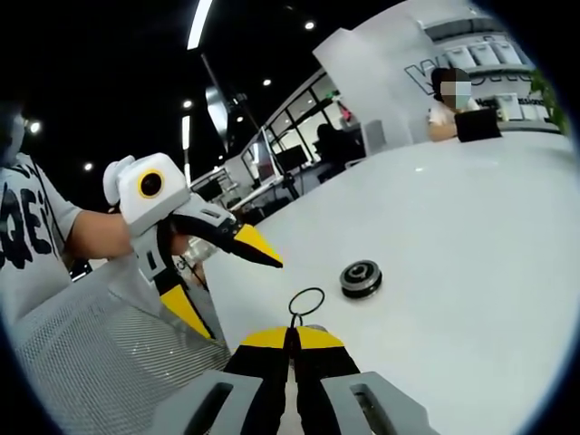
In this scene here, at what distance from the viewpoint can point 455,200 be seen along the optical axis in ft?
0.733

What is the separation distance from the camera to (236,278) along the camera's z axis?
1.177 ft

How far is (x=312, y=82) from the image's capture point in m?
2.688

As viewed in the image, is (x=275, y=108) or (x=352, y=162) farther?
(x=275, y=108)

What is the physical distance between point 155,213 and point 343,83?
9.202ft

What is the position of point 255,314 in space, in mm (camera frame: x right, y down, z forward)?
(-47, 107, 227)

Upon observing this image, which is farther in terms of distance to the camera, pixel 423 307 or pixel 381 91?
pixel 381 91

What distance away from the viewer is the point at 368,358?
0.363 feet

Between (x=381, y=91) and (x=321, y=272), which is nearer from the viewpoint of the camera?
(x=321, y=272)

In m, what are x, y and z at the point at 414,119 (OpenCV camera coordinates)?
(1.472, -1.335, 1.666)

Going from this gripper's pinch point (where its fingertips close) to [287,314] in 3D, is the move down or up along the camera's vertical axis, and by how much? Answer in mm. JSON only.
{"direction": "down", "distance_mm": 33}

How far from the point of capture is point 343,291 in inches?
7.18

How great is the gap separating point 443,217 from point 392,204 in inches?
5.09

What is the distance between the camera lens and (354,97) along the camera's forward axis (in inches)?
78.85

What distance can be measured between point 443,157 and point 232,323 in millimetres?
702

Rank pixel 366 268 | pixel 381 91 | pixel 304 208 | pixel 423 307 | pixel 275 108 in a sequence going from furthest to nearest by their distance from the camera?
pixel 275 108 → pixel 381 91 → pixel 304 208 → pixel 366 268 → pixel 423 307

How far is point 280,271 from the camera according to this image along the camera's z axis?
304mm

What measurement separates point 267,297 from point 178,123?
3348 millimetres

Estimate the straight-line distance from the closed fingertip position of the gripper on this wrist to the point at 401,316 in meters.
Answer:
0.087

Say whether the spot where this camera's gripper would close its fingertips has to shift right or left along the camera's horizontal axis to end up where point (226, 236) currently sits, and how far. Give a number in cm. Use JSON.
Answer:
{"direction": "left", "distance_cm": 6.2}

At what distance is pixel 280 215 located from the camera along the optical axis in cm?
69.5

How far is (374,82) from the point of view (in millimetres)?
1682

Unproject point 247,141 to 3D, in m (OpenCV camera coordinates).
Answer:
(-1.144, -2.297, 4.516)

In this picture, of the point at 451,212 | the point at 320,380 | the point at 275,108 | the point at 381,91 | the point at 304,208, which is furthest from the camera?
the point at 275,108

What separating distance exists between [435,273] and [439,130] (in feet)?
3.146

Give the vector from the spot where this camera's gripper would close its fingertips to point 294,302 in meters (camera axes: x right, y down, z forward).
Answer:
(-0.001, 0.024, 0.092)

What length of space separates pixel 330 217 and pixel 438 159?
42.4 centimetres
